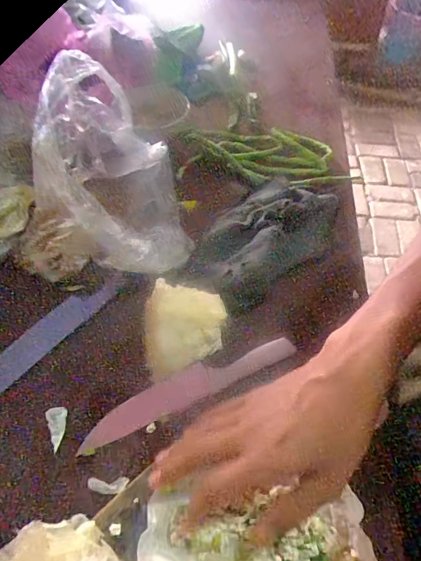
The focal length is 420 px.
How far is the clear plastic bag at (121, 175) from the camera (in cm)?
47.2
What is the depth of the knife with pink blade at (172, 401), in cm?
41.0
